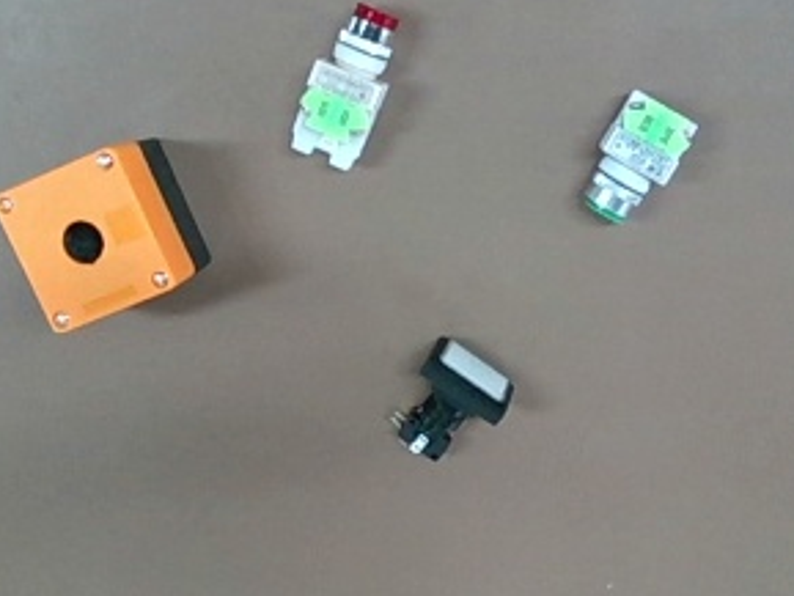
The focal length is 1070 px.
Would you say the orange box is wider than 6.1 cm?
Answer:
Yes
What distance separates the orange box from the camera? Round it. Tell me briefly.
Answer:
Roughly 53 cm.
